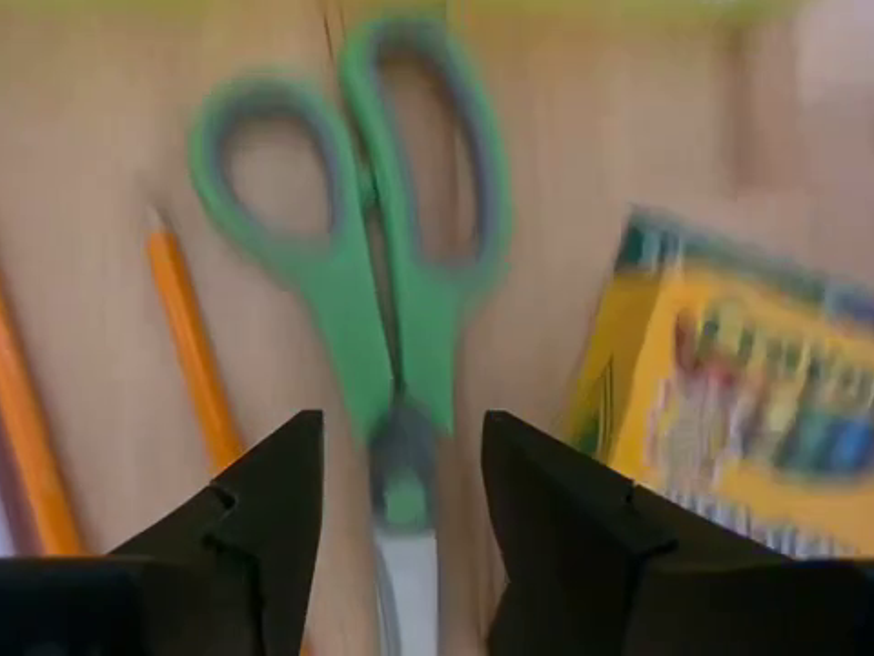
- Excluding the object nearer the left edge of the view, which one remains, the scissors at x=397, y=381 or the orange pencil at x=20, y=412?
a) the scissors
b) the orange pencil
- a) the scissors
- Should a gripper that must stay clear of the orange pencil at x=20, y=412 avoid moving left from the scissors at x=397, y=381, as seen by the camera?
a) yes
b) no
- a) yes
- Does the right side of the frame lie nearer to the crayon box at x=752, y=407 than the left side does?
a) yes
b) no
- a) yes
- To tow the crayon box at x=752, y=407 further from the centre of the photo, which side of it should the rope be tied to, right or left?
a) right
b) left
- a) right
